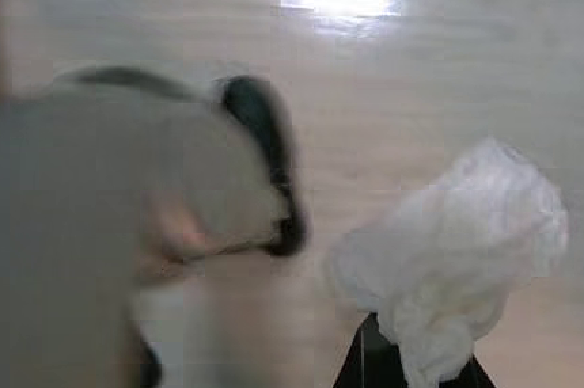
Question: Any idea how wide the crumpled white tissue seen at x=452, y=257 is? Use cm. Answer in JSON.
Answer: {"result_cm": 2.6}

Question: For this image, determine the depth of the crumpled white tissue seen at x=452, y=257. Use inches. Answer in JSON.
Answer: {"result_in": 3.4}

